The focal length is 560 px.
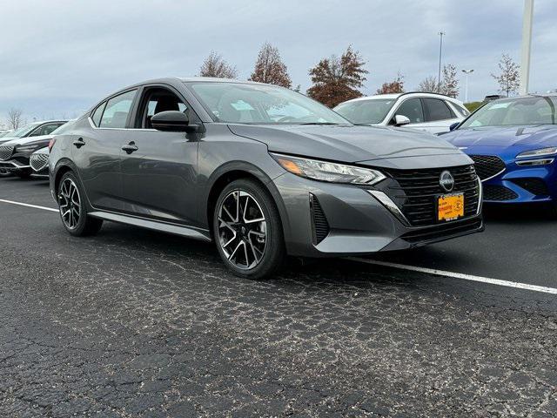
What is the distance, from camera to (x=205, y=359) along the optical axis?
2.74 meters

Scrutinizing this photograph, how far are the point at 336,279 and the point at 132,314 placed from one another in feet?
4.83

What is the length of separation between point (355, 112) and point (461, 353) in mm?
7223

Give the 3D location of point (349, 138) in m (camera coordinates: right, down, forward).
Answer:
(0.51, -0.50, 4.04)

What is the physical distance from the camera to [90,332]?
3.15 meters

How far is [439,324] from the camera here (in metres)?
3.15

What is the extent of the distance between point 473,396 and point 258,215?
6.83 feet

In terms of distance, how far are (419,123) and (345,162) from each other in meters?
6.59

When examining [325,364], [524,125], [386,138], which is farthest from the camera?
[524,125]

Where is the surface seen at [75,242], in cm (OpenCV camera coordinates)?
(-209, 35, 582)

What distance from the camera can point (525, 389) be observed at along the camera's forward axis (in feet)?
7.80

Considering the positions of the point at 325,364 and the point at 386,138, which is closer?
the point at 325,364

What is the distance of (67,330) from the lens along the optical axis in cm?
319

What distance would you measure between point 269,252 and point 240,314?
65cm

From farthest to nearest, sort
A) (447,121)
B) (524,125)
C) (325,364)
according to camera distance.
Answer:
(447,121) > (524,125) > (325,364)

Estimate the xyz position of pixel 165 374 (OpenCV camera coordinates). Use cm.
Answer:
(-52, 76, 259)

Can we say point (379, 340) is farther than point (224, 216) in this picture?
No

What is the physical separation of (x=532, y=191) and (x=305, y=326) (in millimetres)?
3931

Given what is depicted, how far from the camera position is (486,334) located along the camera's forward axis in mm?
2980

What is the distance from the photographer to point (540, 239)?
5.38 meters

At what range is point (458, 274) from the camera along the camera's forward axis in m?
4.17

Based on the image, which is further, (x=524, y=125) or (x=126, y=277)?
(x=524, y=125)

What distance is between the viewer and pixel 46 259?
503 cm
